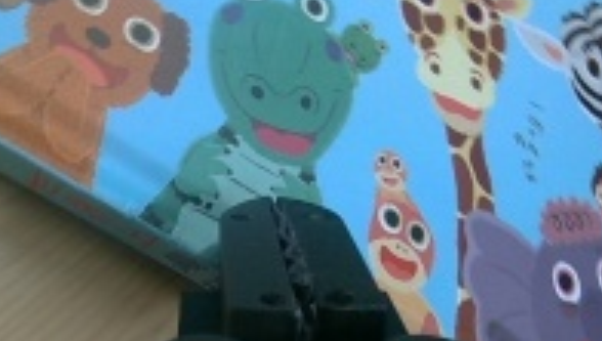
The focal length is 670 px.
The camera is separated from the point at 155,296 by 0.12 meters.
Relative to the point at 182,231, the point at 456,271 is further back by 0.04 meters.
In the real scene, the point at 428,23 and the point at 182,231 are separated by 0.09 meters, point to point.
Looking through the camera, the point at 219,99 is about 0.14 meters away.
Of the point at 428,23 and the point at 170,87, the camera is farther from the point at 428,23.
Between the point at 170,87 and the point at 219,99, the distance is 0.01 meters.
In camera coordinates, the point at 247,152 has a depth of 0.13 meters.
